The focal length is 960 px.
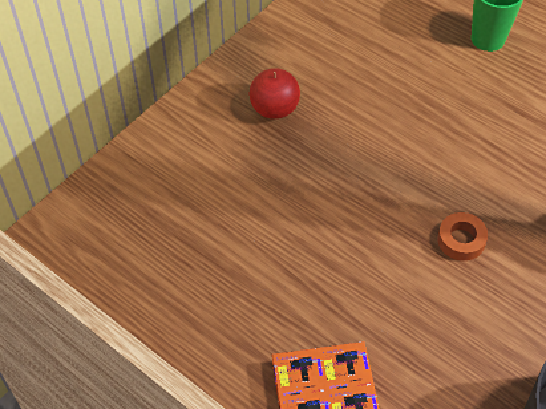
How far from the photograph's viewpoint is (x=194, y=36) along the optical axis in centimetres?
164.3

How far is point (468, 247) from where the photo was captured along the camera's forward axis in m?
1.170

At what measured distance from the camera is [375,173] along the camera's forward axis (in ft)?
4.127

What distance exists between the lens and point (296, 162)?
4.164ft

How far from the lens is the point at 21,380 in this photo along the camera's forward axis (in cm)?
133.4

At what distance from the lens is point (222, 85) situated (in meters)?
1.347

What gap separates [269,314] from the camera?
114.3 centimetres

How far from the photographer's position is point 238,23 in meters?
1.737

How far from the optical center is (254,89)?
1275 millimetres
